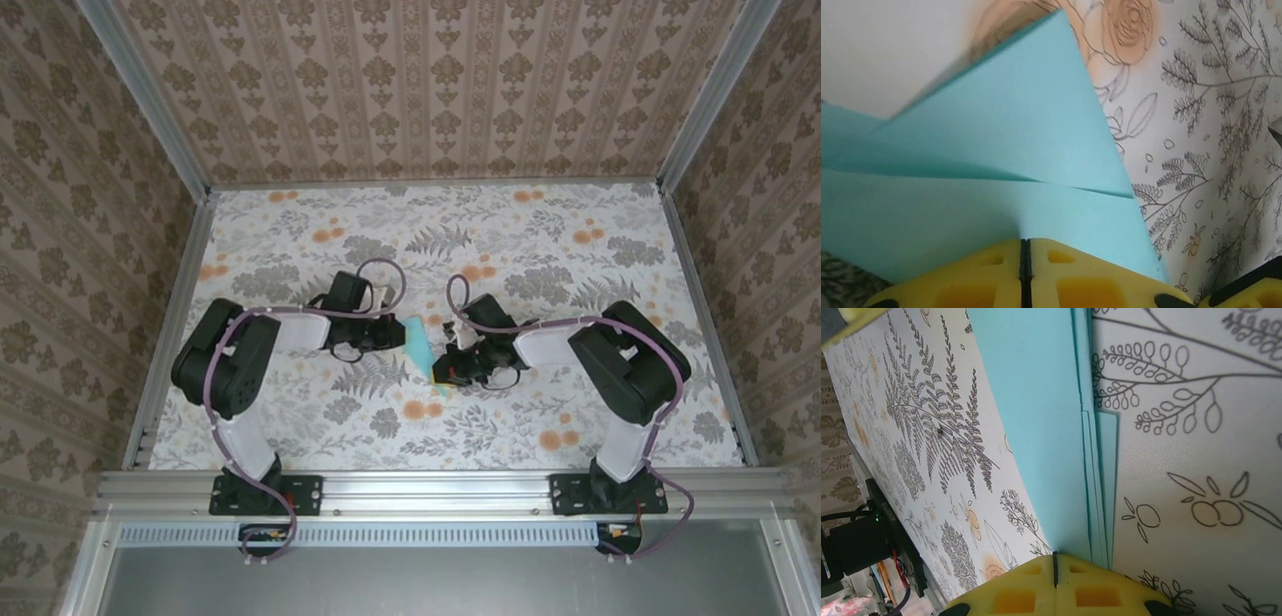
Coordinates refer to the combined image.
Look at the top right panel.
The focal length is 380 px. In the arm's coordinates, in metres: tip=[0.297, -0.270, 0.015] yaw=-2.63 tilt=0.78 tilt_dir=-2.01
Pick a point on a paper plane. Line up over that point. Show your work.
Paper plane: at (994, 154)
Spot straight below the gripper: (1017, 251)
Error right in the image ≈ -0.009 m
Error up in the image ≈ 0.026 m
Image right, in the arm's axes = (cos(yaw), sin(yaw)) = (cos(-2.63), sin(-2.63)) = (-0.872, -0.490)
Image up, in the arm's axes = (-sin(yaw), cos(yaw)) = (0.490, -0.872)
Move = error right × image right + error up × image up = -0.009 × (-0.872, -0.490) + 0.026 × (0.490, -0.872) = (0.021, -0.018) m
New position = tip + move = (0.297, -0.270) + (0.021, -0.018) = (0.318, -0.288) m
Length of the move = √(0.021² + (-0.018)²) = 0.028 m
Lined up before moving (within 0.02 m)? 0.028 ≥ 0.02, so no
